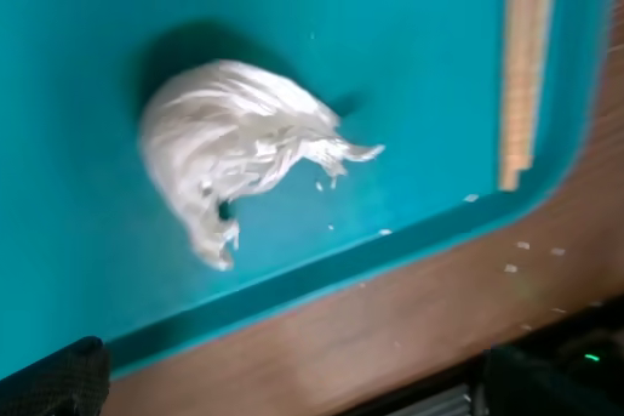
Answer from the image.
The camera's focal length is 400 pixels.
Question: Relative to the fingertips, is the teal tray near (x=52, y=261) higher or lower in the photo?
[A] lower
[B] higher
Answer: [B] higher

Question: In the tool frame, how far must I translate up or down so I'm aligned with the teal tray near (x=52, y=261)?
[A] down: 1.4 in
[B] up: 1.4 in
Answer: [A] down: 1.4 in

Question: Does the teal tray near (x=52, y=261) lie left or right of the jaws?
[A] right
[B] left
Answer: [B] left

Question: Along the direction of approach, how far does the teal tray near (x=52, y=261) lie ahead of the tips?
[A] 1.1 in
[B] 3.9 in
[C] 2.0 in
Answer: [B] 3.9 in

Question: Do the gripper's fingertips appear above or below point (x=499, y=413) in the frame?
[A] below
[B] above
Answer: [B] above

